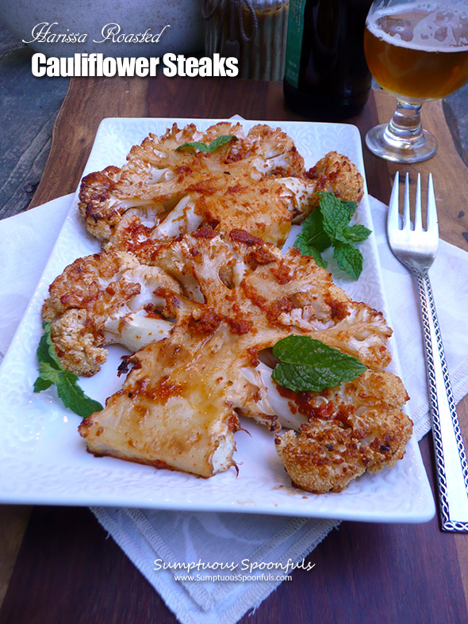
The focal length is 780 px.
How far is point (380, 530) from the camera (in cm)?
35.9
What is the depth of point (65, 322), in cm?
39.6
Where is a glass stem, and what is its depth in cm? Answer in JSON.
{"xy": [405, 126], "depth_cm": 57.9}
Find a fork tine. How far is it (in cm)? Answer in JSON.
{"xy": [431, 208], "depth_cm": 49.9}
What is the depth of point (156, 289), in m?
0.42
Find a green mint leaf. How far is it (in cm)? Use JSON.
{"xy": [312, 365], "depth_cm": 36.7}
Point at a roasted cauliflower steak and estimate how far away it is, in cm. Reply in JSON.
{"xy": [236, 359], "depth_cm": 38.0}
